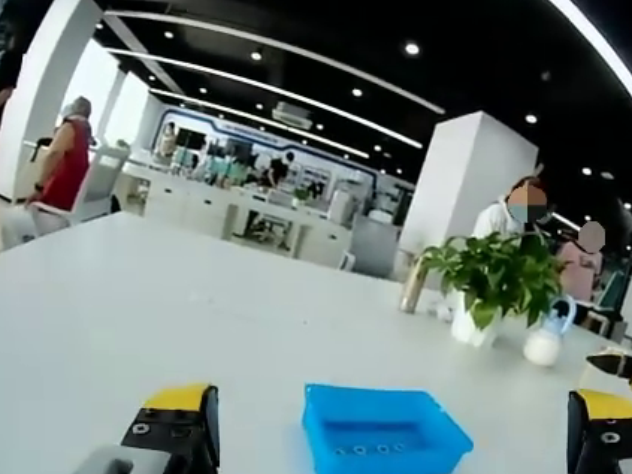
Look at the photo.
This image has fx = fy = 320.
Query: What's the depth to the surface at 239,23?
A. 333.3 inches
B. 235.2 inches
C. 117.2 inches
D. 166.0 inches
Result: C
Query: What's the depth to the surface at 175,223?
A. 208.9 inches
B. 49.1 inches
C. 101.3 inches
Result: C
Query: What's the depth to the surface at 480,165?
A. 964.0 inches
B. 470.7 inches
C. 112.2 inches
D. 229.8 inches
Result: C
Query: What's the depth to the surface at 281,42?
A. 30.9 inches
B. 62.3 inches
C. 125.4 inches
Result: C
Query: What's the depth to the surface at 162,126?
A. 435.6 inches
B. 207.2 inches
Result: B
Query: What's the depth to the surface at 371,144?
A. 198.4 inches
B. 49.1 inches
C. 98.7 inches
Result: A
